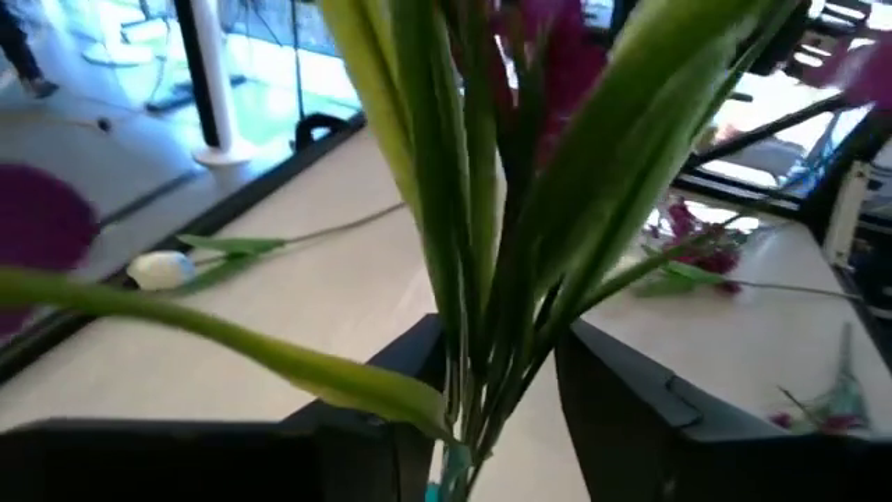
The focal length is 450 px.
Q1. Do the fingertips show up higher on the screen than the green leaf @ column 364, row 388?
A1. yes

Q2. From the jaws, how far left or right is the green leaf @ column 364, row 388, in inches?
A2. 0.9 in to the left

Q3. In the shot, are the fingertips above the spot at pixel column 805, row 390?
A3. yes

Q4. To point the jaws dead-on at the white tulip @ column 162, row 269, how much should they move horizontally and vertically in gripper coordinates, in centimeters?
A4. 26.1 cm to the left, then 8.9 cm down

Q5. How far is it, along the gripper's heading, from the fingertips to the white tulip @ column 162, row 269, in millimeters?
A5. 264 mm

